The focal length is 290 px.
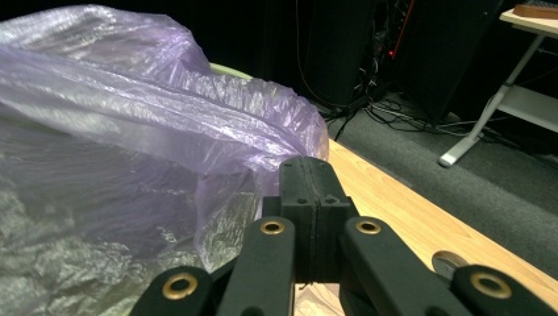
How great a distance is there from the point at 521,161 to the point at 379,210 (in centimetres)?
175.5

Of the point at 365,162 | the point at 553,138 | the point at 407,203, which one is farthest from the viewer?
the point at 553,138

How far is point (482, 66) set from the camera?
4.900ft

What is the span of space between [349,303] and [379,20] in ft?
6.37

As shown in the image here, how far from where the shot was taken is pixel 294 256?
0.06 m

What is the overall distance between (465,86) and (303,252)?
1827 millimetres

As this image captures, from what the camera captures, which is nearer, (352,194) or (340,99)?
(352,194)

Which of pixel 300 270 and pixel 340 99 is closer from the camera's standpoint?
pixel 300 270

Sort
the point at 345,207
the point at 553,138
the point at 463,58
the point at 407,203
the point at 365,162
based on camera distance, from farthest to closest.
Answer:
1. the point at 553,138
2. the point at 463,58
3. the point at 365,162
4. the point at 407,203
5. the point at 345,207

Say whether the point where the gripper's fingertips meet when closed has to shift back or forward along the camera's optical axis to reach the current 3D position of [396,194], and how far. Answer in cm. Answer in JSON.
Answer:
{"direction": "forward", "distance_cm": 31.3}

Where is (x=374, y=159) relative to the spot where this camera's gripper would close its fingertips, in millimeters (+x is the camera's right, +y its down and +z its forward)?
(502, 4, 1410)

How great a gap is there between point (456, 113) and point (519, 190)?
0.57 metres

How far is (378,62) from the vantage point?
1.82 m

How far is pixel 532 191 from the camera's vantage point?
1.44 metres

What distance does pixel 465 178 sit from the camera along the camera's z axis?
4.824 ft

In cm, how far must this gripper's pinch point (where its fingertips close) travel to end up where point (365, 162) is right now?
38.6

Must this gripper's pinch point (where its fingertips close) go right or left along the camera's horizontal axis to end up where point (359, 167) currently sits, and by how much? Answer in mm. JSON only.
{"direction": "right", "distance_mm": 123}

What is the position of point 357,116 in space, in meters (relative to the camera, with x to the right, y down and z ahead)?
(0.506, -0.266, 1.835)

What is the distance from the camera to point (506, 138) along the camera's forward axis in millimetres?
1742

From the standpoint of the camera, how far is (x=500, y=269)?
346 millimetres

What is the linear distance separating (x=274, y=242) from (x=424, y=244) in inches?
14.32

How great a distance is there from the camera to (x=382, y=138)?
167.6cm

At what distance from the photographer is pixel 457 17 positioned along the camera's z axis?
1.41 m

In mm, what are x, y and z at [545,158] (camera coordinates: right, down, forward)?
(1552, 3, 1652)

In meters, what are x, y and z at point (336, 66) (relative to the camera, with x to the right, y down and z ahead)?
(0.312, -0.493, 1.539)

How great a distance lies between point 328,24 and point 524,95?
1.09 m

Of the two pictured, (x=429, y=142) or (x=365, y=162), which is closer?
(x=365, y=162)
